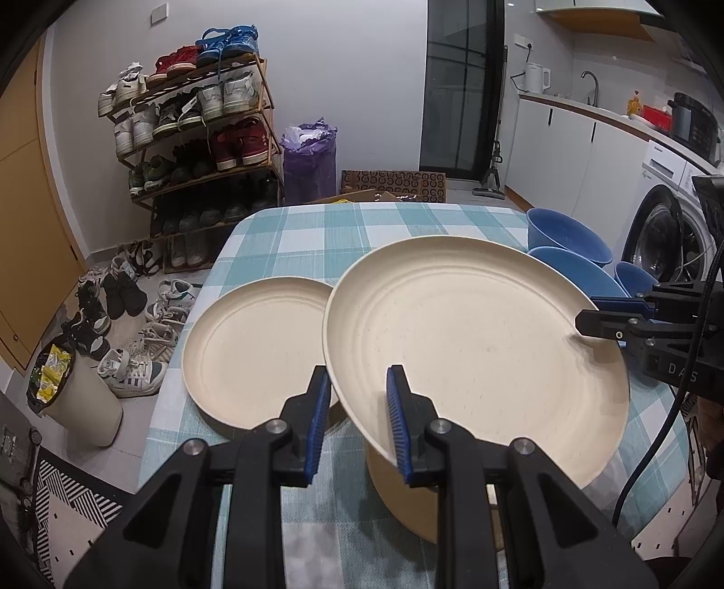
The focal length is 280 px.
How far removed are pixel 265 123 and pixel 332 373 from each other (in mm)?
1049

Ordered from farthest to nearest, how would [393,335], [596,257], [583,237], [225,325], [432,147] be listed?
[432,147] → [583,237] → [596,257] → [225,325] → [393,335]

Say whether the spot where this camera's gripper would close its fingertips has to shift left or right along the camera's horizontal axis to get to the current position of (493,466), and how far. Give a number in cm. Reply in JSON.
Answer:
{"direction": "right", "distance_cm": 3.9}

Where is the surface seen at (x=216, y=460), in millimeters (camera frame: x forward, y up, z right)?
(64, -47, -43)

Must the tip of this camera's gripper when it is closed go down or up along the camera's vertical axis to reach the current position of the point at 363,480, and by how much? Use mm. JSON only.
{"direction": "down", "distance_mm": 109}

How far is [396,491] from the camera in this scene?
6.25 inches

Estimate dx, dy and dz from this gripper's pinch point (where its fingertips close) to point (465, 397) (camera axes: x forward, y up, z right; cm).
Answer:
(0.8, -1.8, 5.8)

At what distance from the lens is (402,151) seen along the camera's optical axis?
1133 mm

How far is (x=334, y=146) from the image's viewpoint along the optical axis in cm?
92.6

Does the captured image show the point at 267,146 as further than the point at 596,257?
Yes

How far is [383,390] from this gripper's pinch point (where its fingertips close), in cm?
1.7

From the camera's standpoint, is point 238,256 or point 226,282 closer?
point 226,282

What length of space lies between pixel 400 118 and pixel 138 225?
1522mm

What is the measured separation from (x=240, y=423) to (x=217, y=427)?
0.030 metres

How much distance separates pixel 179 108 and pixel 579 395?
4.063ft

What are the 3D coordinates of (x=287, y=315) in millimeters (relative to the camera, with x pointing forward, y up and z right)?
(316, -17, -85)

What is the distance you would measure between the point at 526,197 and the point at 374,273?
2033 mm

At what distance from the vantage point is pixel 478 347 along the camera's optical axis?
16.2cm

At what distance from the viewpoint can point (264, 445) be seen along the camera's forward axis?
0.220 feet

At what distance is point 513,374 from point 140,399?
3.209 ft

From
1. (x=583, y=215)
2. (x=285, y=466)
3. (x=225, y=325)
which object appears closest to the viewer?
(x=285, y=466)

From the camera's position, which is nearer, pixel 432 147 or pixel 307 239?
pixel 307 239

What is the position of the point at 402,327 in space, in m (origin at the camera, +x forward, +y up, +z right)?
(0.167, -0.016, 0.026)

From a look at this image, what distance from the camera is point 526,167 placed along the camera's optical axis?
5.121ft

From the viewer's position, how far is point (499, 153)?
5.432 feet

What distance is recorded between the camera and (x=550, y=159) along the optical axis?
129.5 centimetres

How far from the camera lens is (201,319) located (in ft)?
0.923
